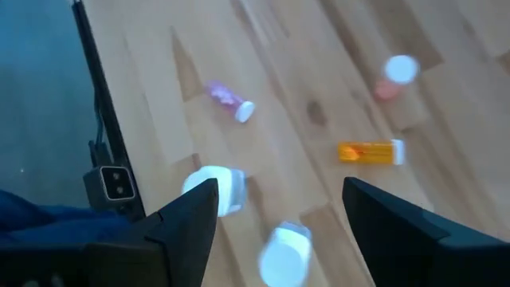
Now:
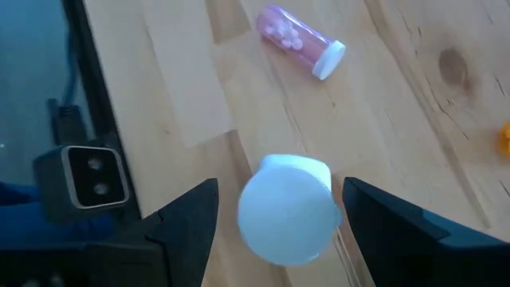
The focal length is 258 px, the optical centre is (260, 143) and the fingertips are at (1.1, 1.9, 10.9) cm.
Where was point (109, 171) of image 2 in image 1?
[123, 179]
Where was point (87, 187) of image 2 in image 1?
[112, 189]
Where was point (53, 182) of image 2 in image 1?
[95, 187]
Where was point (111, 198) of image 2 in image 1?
[125, 195]
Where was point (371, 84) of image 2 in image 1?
[271, 124]
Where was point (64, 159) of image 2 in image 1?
[100, 174]
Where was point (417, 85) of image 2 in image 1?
[296, 124]
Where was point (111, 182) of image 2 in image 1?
[125, 186]
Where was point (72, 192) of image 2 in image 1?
[105, 192]
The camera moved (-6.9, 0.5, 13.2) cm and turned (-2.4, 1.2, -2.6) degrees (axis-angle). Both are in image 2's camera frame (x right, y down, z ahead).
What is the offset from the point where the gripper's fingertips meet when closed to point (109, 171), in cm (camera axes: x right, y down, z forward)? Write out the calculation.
Same point in image 1: (123, 179)
Lens distortion: small
Corrected for the turn = (123, 179) rotated by (2.4, -1.2, 2.6) degrees = (115, 162)
Parallax in y = 162 - 171 = -9 px, too small to triangulate
Estimated depth ~ 18.5 cm
Right of the camera = (x - centre x) * depth / focal length = (109 - 260) * 18.5 / 258 = -10.8 cm
Down from the camera = (y - centre y) * depth / focal length = (171 - 143) * 18.5 / 258 = 2.0 cm
Offset = (right, down, depth) - fingertips = (-10.8, 2.0, 18.5) - (1.1, 1.9, 10.9) = (-11.9, 0.1, 7.6) cm
Is that point where the fingertips would close? no
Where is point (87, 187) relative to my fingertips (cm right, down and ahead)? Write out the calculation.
Same point in image 1: (112, 189)
Lens distortion: small
Corrected for the turn = (112, 189) rotated by (2.4, -1.2, 2.6) degrees = (104, 172)
Parallax in x = 104 - 87 = 17 px
Pixels from centre = 104 - 260 = -156 px
Depth = (focal length * move right - pixels from centre * move ahead) / parallax = (258 * (-6.9) - (-156) * 13.2) / 17 = (-1780.2 - (-2059.2)) / 17 = 279 / 17 = 16.4 cm
Right of the camera = (x - centre x) * depth / focal length = (87 - 260) * 16.4 / 258 = -11.0 cm
Down from the camera = (y - centre y) * depth / focal length = (187 - 143) * 16.4 / 258 = 2.8 cm
Offset = (right, down, depth) - fingertips = (-11.0, 2.8, 16.4) - (1.1, 1.9, 10.9) = (-12.1, 0.9, 5.5) cm
Is that point where the fingertips would close? no
